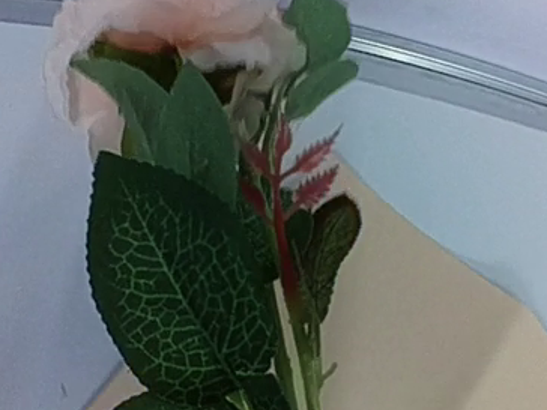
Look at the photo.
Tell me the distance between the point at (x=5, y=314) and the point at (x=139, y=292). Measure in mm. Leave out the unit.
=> 135
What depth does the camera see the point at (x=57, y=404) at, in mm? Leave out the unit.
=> 188
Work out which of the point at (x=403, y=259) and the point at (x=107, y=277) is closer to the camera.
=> point at (x=107, y=277)
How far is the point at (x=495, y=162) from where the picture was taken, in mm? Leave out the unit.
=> 240
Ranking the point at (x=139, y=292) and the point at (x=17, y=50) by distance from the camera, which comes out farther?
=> point at (x=17, y=50)
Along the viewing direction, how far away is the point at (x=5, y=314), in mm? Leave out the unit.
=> 200
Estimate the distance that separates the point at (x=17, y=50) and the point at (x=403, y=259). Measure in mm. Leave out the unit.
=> 227
